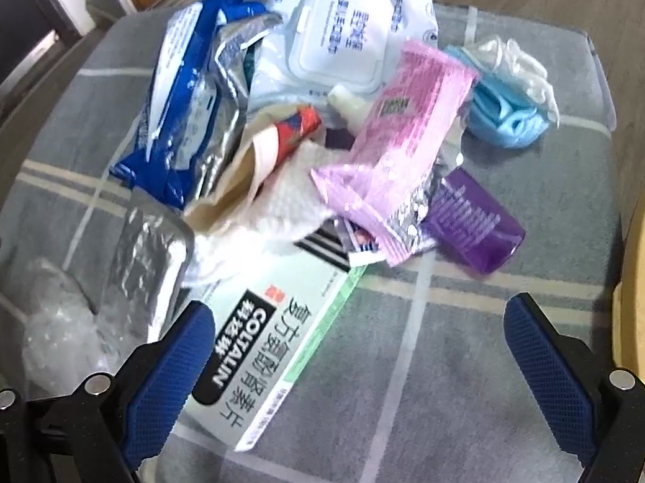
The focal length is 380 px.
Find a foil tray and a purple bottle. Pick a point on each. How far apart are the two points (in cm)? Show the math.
Foil tray: at (143, 271), depth ≈ 17.0 cm
Purple bottle: at (472, 222), depth ≈ 17.5 cm
Offset across the image ≈ 16.5 cm
Depth offset = 17.5 - 17.0 = 0.5 cm
Straight-line distance = sqrt(offset across the image^2 + depth offset^2) = sqrt(16.5^2 + 0.5^2) = 16.5 cm
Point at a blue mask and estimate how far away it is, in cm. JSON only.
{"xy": [504, 104], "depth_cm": 19.9}
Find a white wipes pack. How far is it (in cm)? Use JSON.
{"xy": [341, 25], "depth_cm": 25.0}
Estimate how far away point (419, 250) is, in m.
0.205
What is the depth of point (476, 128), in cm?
20.6
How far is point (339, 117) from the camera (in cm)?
20.5
